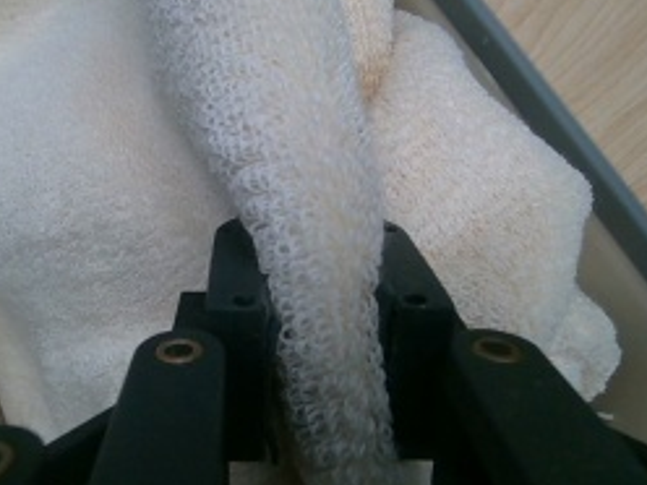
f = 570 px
The depth at pixel (390, 449) is 0.09 m.
From the lens, pixel (103, 6) is about 0.16 m away.
Looking at pixel (546, 306) and pixel (272, 131), what sits nearer the lens is pixel (272, 131).
